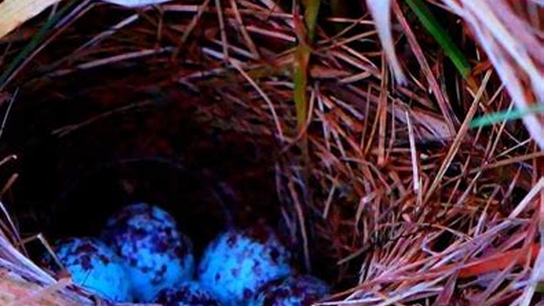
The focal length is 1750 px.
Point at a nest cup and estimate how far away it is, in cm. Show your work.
Location: (160, 157)
Edges: (6, 97), (356, 246)
Apparent size = √((356 - 6)² + (246 - 97)²) = 380 px
Real size ≈ 7.7 cm
Depth = focal length · real size / apparent size = 1750 · 7.7 / 380 = 35.5 cm
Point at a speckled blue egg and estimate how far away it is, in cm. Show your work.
Location: (149, 248)
Edges: (123, 208), (174, 284)
Apparent size = √((174 - 123)² + (284 - 208)²) = 92 px
Real size ≈ 1.8 cm
Depth = focal length · real size / apparent size = 1750 · 1.8 / 92 = 34.2 cm
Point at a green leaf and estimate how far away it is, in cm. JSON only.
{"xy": [437, 32], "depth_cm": 29.4}
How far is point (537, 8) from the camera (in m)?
0.266
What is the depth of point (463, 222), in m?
0.298
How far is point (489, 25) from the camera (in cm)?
25.7
